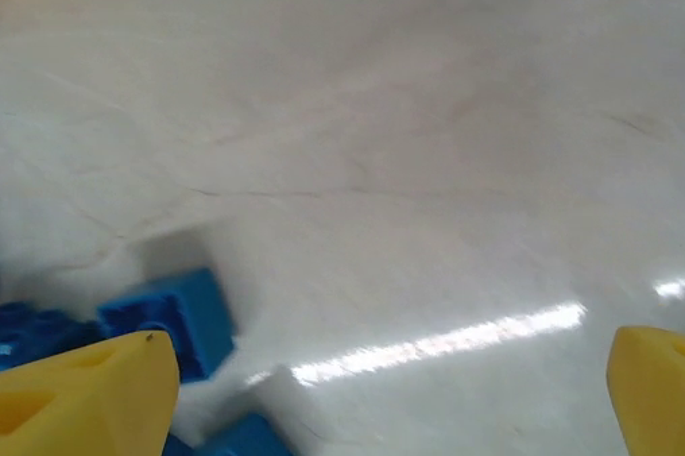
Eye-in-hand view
Suppose a pointer is wrongly resting on the studded blue brick @ [20, 336] instead of the blue lego @ [182, 304]. To fix it, should it slide left or right in the picture? -> Right.
If you kept only the pixel columns with index below width / 2, would the studded blue brick @ [20, 336] still be visible? -> Yes.
